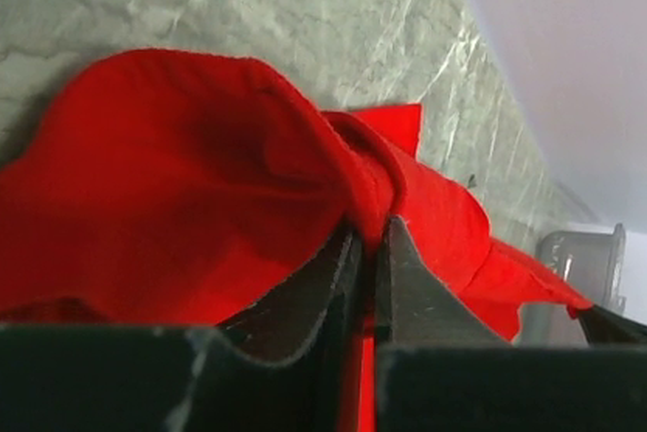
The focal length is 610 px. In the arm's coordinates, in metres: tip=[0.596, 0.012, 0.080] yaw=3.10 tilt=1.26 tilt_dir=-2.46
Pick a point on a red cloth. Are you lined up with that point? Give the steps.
Red cloth: at (179, 179)
Going straight down, the gripper lands at: (289, 212)
Gap right in the image: about -0.013 m
Gap up in the image: about 0.009 m
Image right, in the arm's axes = (cos(yaw), sin(yaw)) = (cos(3.10), sin(3.10)) = (-0.999, 0.042)
Image up, in the arm's axes = (-sin(yaw), cos(yaw)) = (-0.042, -0.999)
Move = gap right * image right + gap up * image up = -0.013 * (-0.999, 0.042) + 0.009 * (-0.042, -0.999) = (0.013, -0.010) m
Goal = tip + move = (0.596, 0.012) + (0.013, -0.010) = (0.609, 0.002) m
Length of the move = sqrt(0.013^2 + (-0.010)^2) = 0.016 m
Lined up (within 0.02 m)? 0.016 < 0.02, so yes
